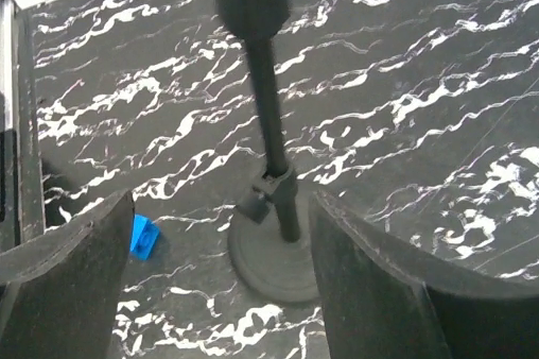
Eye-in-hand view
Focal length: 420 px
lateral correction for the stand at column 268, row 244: Right.
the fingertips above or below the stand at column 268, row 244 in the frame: Above.
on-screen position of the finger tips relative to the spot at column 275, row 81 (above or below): Below.
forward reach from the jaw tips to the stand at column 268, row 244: 89 millimetres.
